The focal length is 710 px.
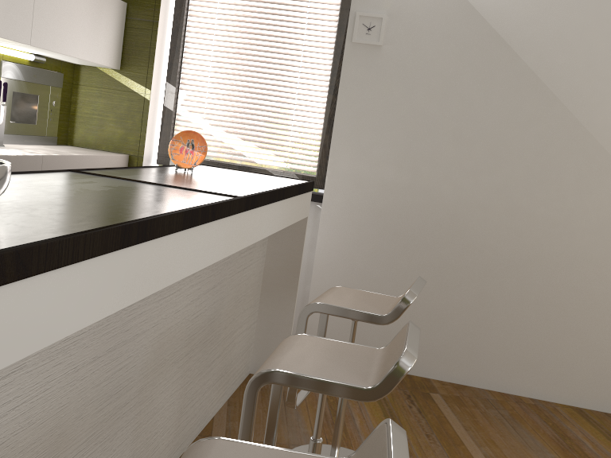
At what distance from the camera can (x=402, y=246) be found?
4325 mm

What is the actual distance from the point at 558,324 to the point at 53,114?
11.1 feet

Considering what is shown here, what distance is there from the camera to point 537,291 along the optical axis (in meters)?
4.21

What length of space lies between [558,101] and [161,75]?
2.54 metres

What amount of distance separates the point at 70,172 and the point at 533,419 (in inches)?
112

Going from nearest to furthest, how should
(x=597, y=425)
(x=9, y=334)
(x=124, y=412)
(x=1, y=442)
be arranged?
1. (x=9, y=334)
2. (x=1, y=442)
3. (x=124, y=412)
4. (x=597, y=425)

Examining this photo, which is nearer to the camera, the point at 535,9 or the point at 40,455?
the point at 40,455

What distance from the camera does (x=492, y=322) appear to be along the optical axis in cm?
428

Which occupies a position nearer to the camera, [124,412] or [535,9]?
[124,412]

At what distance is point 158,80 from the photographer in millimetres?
4722

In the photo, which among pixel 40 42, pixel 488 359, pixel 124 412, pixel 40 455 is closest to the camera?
pixel 40 455

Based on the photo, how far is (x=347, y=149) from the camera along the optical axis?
4324mm

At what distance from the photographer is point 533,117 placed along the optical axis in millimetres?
4113

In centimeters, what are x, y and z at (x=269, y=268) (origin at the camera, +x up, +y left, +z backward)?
(-22, 20, -393)

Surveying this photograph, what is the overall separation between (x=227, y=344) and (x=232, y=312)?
160 mm

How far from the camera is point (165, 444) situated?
2.70 metres

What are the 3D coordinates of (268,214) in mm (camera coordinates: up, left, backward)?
(60, 151, -2870)

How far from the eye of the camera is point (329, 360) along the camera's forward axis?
6.71 feet

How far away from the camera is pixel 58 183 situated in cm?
210

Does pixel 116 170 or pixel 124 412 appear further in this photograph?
pixel 116 170

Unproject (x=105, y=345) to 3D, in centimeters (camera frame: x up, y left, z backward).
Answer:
(-33, 57, -200)

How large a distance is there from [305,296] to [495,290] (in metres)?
1.19

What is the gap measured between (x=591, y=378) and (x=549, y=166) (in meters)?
1.28
